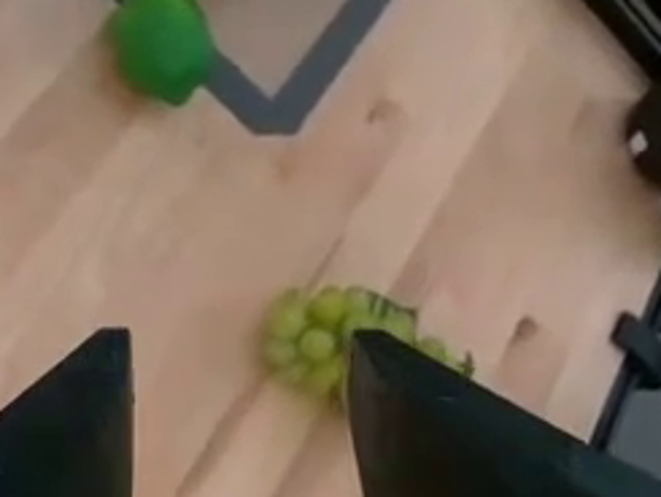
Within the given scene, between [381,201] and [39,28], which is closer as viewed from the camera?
[39,28]

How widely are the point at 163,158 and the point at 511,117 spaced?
277mm

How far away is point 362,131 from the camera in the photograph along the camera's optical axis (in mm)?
566

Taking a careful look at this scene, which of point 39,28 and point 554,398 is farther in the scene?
point 554,398

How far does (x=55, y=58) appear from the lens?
450 millimetres

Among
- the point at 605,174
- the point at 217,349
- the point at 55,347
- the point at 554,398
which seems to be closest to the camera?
the point at 55,347

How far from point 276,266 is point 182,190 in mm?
72

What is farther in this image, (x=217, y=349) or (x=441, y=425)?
(x=217, y=349)

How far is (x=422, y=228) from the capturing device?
1.906ft

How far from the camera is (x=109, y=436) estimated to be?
81 millimetres

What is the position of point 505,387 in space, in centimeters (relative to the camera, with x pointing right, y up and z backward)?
(10.9, -8.9, -60.1)

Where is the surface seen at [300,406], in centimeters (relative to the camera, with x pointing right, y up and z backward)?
(-1.9, -8.9, -50.6)

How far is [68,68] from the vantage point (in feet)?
1.49

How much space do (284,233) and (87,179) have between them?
0.12 m

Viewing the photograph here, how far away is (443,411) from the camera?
0.08 meters

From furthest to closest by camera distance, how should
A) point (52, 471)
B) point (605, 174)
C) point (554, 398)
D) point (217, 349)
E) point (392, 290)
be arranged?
1. point (605, 174)
2. point (554, 398)
3. point (392, 290)
4. point (217, 349)
5. point (52, 471)

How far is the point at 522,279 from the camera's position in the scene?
0.62 meters

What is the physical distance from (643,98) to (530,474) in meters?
0.68

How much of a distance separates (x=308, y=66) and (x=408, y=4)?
0.10 meters

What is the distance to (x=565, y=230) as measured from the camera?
658 mm

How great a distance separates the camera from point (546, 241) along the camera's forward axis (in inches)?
25.40

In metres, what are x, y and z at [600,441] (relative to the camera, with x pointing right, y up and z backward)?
(0.178, -0.130, -0.641)

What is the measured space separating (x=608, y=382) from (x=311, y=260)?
0.26 metres
